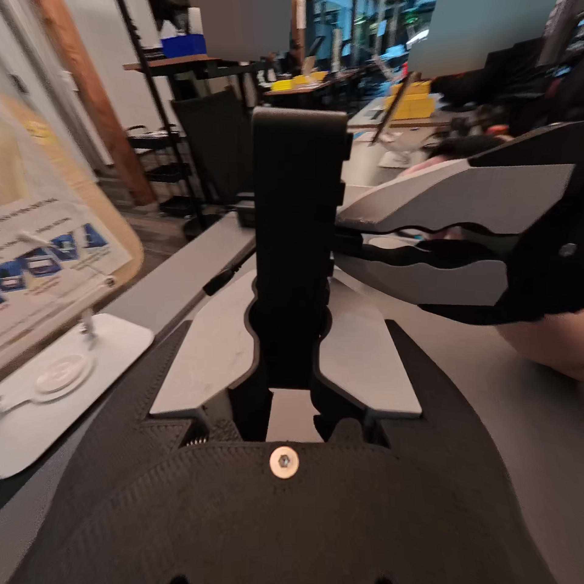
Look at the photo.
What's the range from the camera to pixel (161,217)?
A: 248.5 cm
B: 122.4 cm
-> A
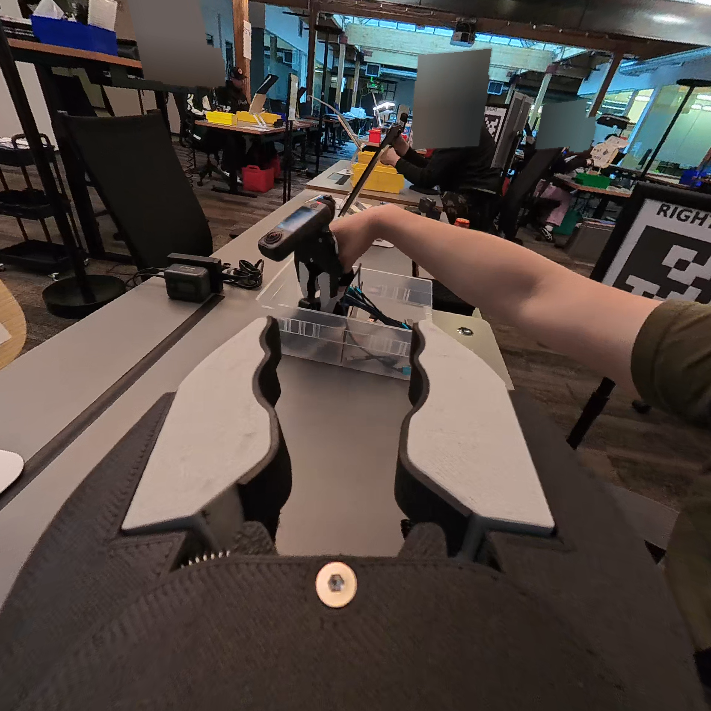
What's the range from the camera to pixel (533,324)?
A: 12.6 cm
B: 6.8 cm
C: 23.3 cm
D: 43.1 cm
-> D
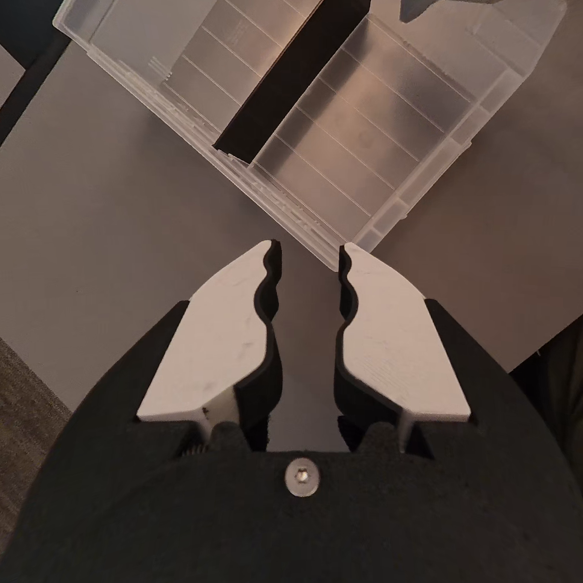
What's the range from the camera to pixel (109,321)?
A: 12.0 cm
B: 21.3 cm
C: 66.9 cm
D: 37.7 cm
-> D
